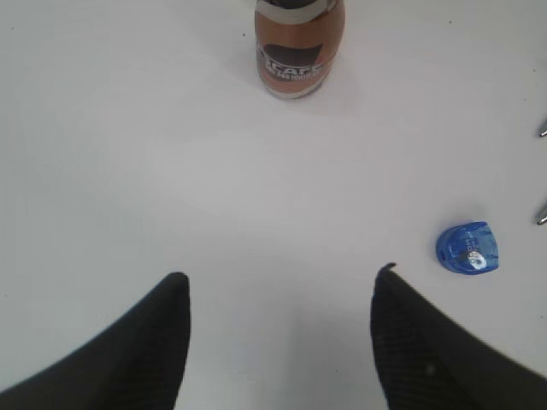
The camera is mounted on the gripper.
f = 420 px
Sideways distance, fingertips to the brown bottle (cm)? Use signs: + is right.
1.1
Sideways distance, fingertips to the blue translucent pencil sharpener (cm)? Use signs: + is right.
13.5
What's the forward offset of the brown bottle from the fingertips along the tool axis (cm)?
15.3
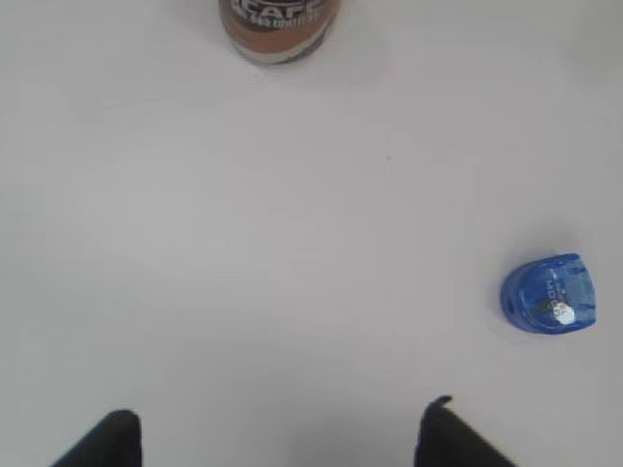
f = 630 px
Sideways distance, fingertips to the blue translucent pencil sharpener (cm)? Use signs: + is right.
12.8
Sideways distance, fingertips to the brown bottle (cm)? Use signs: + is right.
-0.2
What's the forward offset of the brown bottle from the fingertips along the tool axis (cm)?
19.4
